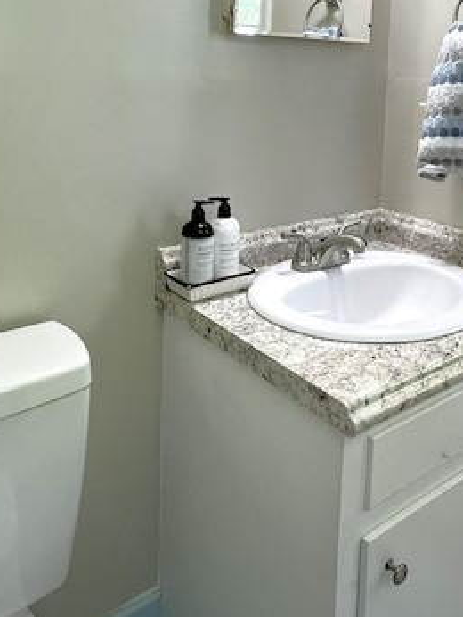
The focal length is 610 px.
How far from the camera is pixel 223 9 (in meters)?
1.11

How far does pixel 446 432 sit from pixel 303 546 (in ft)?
0.90

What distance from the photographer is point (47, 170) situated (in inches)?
41.6

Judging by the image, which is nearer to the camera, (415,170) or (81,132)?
(81,132)

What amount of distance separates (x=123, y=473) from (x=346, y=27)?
1.07 m

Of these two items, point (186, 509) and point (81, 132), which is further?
point (186, 509)

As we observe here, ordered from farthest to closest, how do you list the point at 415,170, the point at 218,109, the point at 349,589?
the point at 415,170
the point at 218,109
the point at 349,589

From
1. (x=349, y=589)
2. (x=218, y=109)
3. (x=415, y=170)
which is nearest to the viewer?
(x=349, y=589)

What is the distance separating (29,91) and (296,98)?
592 mm

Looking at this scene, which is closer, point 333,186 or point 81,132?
point 81,132

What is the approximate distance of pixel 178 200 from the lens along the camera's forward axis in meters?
1.22

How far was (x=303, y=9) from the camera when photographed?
1.21 meters

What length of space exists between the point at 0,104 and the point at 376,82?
91cm

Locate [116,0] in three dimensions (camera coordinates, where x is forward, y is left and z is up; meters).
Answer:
(1.00, 0.21, 0.56)

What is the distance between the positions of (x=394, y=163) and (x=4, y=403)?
3.41 ft

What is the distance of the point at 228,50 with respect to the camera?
116 cm

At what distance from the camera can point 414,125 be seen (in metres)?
1.43

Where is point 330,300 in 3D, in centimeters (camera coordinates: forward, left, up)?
(131, -21, 3)

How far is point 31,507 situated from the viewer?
1059 mm

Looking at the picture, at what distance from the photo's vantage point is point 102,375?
4.15 ft

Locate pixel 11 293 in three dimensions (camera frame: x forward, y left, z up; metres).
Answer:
(1.10, 0.38, 0.04)

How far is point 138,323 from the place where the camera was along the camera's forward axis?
1271 mm

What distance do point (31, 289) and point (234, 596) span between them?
64 cm
